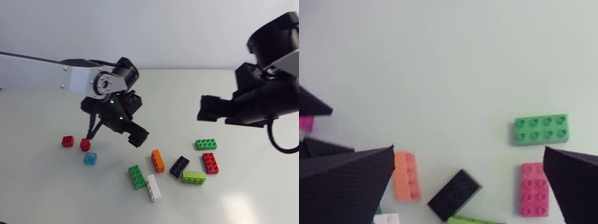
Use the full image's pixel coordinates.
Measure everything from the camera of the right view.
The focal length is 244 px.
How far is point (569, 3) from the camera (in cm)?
35.1
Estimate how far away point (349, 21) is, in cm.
46.6
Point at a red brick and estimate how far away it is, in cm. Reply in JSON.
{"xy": [534, 190], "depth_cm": 24.6}
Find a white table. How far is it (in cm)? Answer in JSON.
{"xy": [588, 8], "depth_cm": 34.1}
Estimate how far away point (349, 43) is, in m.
0.44
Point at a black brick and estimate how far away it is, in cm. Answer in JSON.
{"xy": [458, 193], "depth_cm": 26.4}
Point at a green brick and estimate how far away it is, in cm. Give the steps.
Location: (542, 129)
Edges: (538, 116), (541, 144)
Span in pixels = √((541 - 538)² + (144 - 116)²) = 28 px
Physical span ≈ 3.2 cm
Distance = focal length · physical span / span in pixels = 244 · 3.2 / 28 = 27.9 cm
